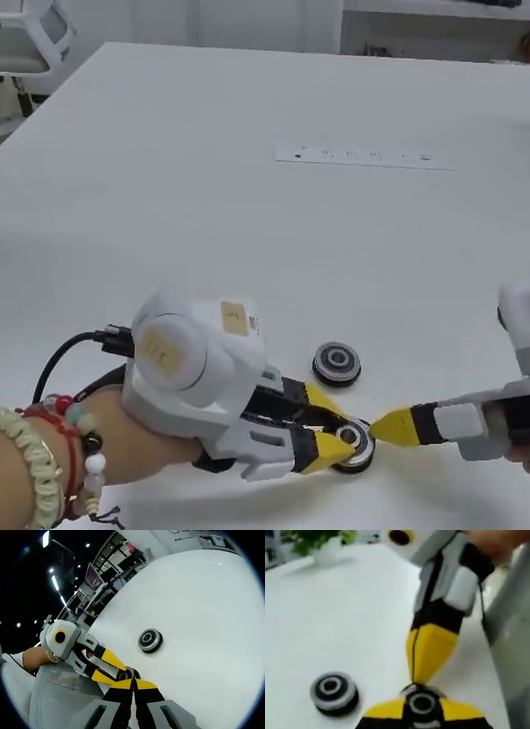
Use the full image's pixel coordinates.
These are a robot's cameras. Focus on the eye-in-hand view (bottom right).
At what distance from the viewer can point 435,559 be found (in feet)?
0.567

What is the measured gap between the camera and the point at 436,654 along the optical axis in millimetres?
132

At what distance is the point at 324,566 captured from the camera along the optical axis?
0.744m

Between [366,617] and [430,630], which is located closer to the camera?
[430,630]

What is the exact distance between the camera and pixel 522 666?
160mm

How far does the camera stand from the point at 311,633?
256 mm

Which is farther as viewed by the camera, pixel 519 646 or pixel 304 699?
pixel 519 646

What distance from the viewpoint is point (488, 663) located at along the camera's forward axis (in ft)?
0.596

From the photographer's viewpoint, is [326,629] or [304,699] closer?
[304,699]

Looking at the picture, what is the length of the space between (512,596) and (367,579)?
387mm

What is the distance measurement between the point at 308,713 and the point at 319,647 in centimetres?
10.4

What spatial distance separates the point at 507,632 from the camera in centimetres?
20.9

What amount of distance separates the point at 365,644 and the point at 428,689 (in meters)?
0.115

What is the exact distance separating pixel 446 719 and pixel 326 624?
0.247 meters

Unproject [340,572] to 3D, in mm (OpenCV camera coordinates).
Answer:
(-208, -199, 598)

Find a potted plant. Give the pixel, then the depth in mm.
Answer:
[321,534], 644 mm

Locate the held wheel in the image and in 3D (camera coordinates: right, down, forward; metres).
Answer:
(423, 710), at (0.018, 0.060, 0.123)

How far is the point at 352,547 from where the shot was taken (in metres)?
1.476

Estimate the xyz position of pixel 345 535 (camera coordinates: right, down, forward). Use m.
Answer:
(-0.250, -0.423, 0.719)
